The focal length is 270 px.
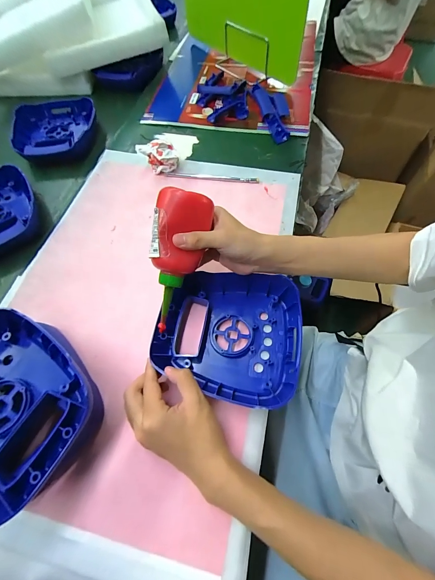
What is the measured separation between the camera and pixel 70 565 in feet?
0.897

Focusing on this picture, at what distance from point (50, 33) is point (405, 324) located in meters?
0.869

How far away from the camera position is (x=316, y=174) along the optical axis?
991 mm

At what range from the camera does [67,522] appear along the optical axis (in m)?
0.289

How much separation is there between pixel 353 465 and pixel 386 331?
0.204 m

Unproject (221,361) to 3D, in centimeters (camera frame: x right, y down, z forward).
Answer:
(0.6, 9.2, 35.4)

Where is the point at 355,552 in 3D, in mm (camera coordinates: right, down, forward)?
(122, 232, 243)

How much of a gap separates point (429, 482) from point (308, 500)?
16.0 cm

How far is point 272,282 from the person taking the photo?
39.8 cm

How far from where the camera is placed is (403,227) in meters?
1.038

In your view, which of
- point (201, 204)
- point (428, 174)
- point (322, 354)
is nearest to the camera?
point (201, 204)

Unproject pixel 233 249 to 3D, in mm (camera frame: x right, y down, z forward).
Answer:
(19, -48, 326)

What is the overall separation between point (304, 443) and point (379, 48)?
5.319ft

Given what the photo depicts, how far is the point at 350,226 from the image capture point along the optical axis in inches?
41.33

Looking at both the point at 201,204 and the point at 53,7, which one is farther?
the point at 53,7

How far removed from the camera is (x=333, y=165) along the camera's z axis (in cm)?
94.2

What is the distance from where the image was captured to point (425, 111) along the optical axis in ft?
3.419

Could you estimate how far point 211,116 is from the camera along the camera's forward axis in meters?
0.603

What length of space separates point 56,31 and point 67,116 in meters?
0.148

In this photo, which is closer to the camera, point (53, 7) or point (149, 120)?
point (149, 120)

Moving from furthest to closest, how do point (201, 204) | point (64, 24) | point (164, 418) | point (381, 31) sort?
point (381, 31) > point (64, 24) > point (201, 204) > point (164, 418)

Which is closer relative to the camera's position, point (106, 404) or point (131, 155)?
point (106, 404)

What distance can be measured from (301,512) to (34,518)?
0.276 m
